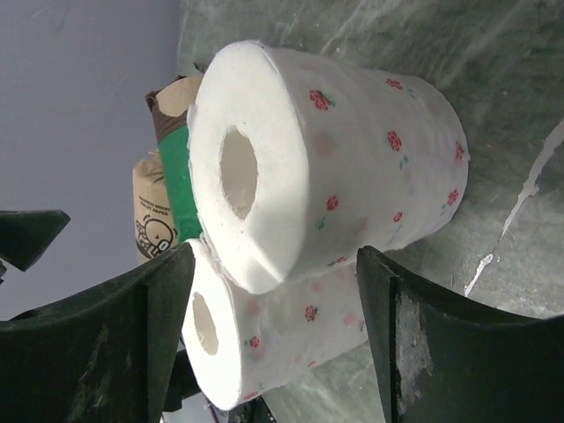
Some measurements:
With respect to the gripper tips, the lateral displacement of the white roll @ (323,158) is 0.6 inches right.
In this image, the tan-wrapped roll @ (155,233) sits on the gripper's left.
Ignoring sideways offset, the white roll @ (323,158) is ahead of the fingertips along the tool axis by 0.5 inches.
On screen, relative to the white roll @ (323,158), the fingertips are lower.
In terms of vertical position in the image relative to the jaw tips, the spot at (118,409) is further down.
